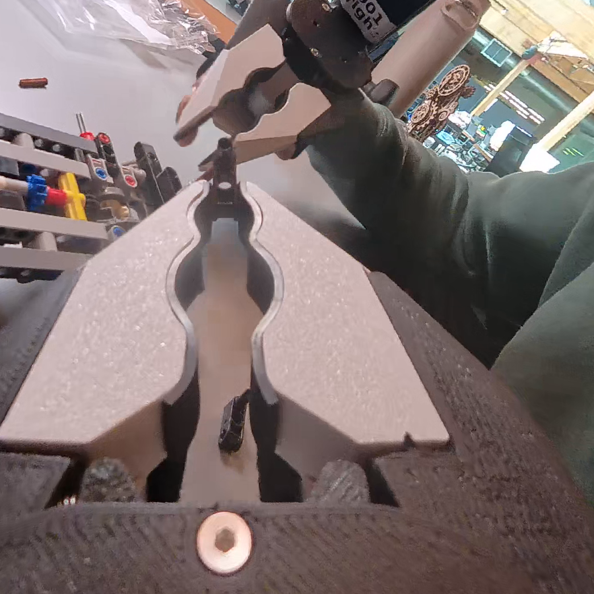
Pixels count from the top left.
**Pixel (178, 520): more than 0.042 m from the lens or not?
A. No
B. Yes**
B

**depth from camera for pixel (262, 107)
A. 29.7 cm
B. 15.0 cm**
A

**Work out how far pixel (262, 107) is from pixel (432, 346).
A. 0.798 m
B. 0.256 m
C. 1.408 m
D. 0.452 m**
B

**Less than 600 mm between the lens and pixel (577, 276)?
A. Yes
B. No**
A

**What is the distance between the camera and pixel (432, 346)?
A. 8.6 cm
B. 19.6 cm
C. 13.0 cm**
A

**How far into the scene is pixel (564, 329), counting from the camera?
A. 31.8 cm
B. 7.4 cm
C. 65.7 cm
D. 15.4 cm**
A

